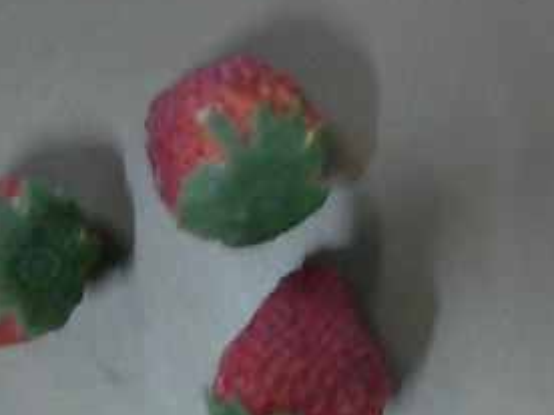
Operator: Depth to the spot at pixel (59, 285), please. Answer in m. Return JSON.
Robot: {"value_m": 0.18}
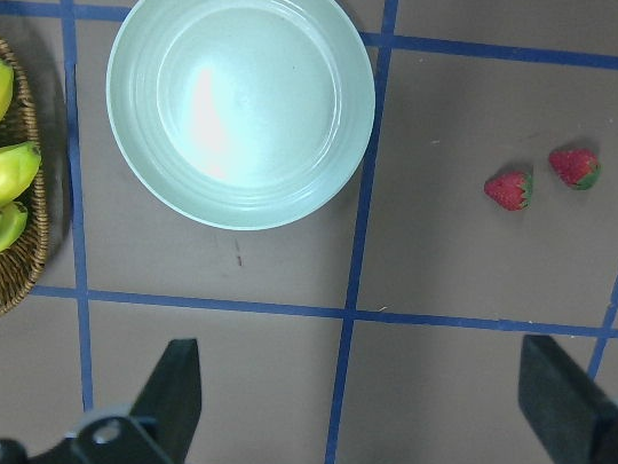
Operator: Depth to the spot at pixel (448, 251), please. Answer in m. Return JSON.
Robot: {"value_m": 0.47}
